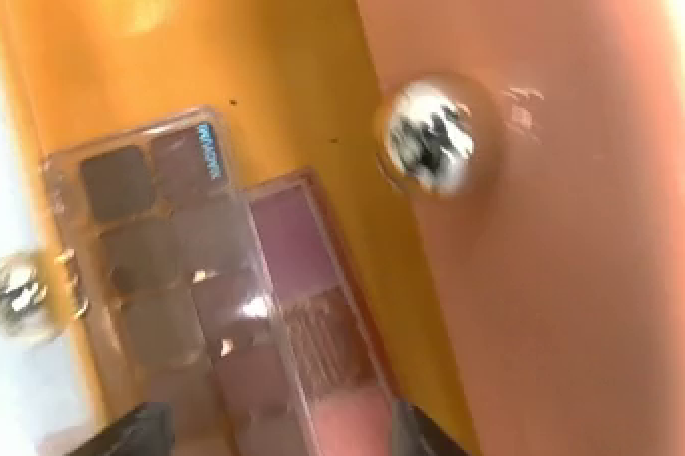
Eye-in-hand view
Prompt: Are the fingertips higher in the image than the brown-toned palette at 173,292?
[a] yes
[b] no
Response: [b] no

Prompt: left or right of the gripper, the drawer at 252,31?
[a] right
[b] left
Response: [b] left

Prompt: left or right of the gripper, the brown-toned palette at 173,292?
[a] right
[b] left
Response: [b] left

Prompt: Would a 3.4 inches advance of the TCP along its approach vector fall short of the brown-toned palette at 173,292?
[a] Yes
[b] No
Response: [b] No

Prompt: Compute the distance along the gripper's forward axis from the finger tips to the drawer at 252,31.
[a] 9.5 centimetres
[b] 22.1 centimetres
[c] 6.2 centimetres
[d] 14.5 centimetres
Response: [d] 14.5 centimetres

